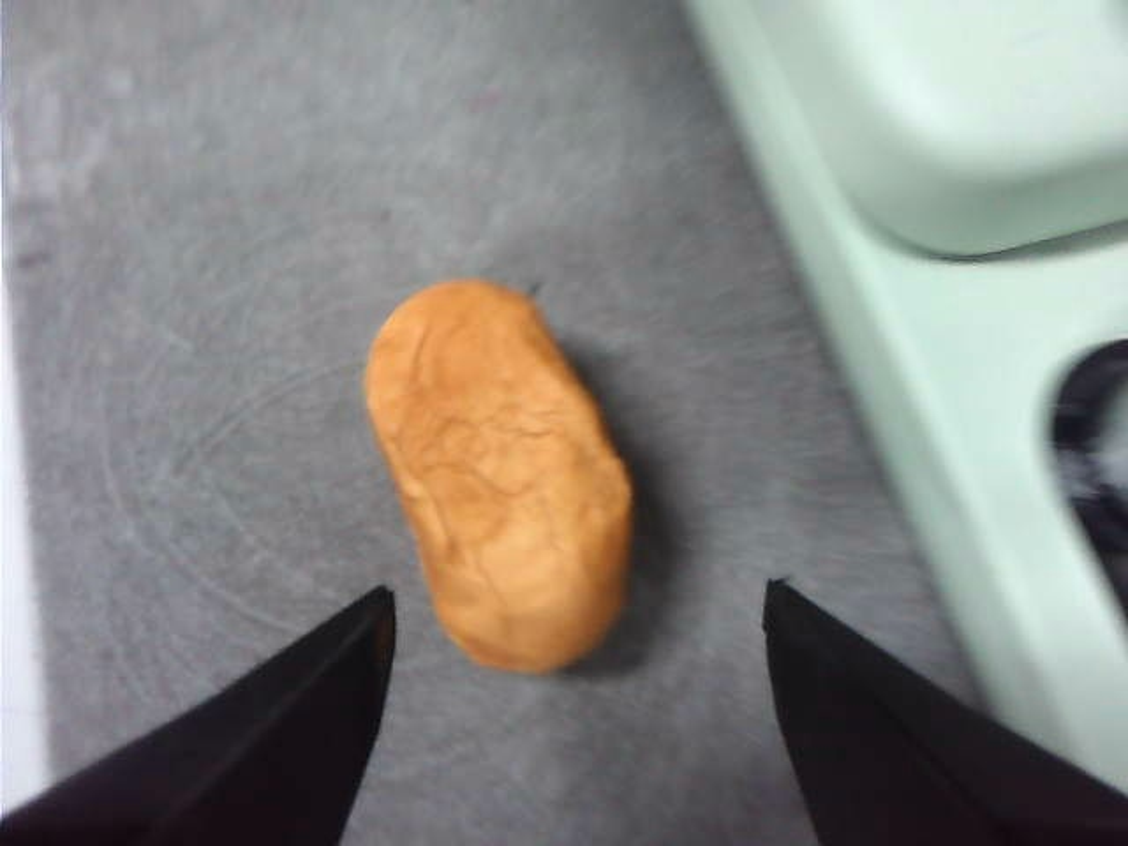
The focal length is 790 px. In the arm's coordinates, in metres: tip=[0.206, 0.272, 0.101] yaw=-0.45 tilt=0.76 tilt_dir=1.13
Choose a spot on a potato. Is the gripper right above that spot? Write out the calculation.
Potato: at (497, 473)
Going straight down, the gripper lands at: (582, 644)
Gap right in the image: about -0.017 m
Gap up in the image: about 0.034 m
Image right, in the arm's axes = (cos(yaw), sin(yaw)) = (cos(-0.45), sin(-0.45)) = (0.900, -0.435)
Image up, in the arm's axes = (-sin(yaw), cos(yaw)) = (0.435, 0.900)
Move = gap right * image right + gap up * image up = -0.017 * (0.900, -0.435) + 0.034 * (0.435, 0.900) = (-0.001, 0.038) m
Target = tip + move = (0.206, 0.272) + (-0.001, 0.038) = (0.205, 0.310) m
Distance to move = sqrt((-0.001)^2 + 0.038^2) = 0.038 m
Lined up (within 0.02 m)? 0.038 >= 0.02, so no
